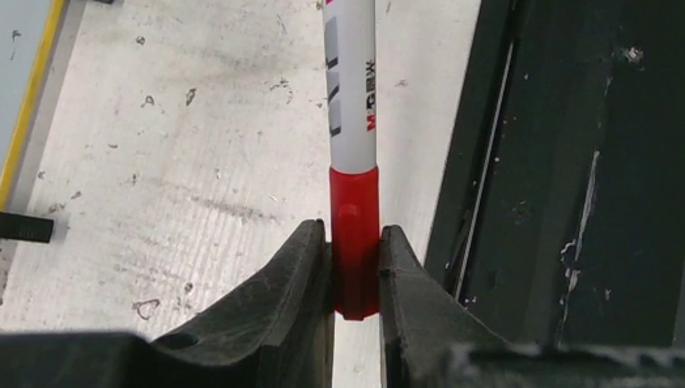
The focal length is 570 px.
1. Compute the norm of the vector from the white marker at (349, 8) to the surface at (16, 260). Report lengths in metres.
Roughly 0.286 metres.
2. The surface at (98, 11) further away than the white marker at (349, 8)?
Yes.
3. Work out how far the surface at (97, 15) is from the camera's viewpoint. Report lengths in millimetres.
Roughly 334 millimetres.
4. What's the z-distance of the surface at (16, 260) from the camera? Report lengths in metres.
Roughly 0.316 metres.
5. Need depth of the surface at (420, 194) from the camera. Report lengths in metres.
Roughly 0.336 metres.
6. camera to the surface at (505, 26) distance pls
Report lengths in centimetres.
Roughly 35.4 centimetres.
